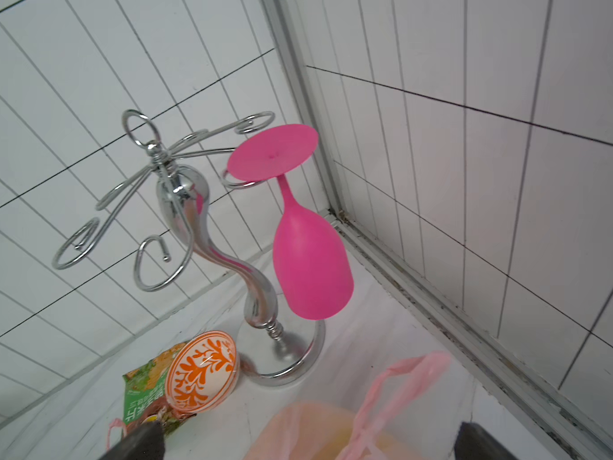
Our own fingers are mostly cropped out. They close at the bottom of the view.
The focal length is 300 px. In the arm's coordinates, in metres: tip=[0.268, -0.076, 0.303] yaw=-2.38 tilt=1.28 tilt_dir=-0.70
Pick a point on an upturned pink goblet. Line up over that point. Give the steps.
Upturned pink goblet: at (311, 259)
Where the gripper would land: below the image
Offset right in the image ≈ -0.033 m
Offset up in the image ≈ 0.178 m
Image right, in the arm's axes = (cos(yaw), sin(yaw)) = (cos(-2.38), sin(-2.38)) = (-0.724, -0.690)
Image up, in the arm's axes = (-sin(yaw), cos(yaw)) = (0.690, -0.724)
Move = offset right × image right + offset up × image up = -0.033 × (-0.724, -0.690) + 0.178 × (0.690, -0.724) = (0.147, -0.106) m
Target = tip + move = (0.268, -0.076) + (0.147, -0.106) = (0.415, -0.182) m
Length of the move = √(0.147² + (-0.106)²) = 0.181 m
Lined up already (within 0.02 m)? 0.181 ≥ 0.02, so no
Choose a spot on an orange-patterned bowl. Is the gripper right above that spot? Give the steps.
Orange-patterned bowl: at (203, 371)
Where the gripper would land: below the image
Offset right in the image ≈ -0.273 m
Offset up in the image ≈ 0.194 m
Image right, in the arm's axes = (cos(yaw), sin(yaw)) = (cos(-2.38), sin(-2.38)) = (-0.724, -0.690)
Image up, in the arm's axes = (-sin(yaw), cos(yaw)) = (0.690, -0.724)
Move = offset right × image right + offset up × image up = -0.273 × (-0.724, -0.690) + 0.194 × (0.690, -0.724) = (0.332, 0.048) m
Target = tip + move = (0.268, -0.076) + (0.332, 0.048) = (0.600, -0.028) m
Length of the move = √(0.332² + 0.048²) = 0.335 m
Lined up (within 0.02 m)? 0.335 ≥ 0.02, so no
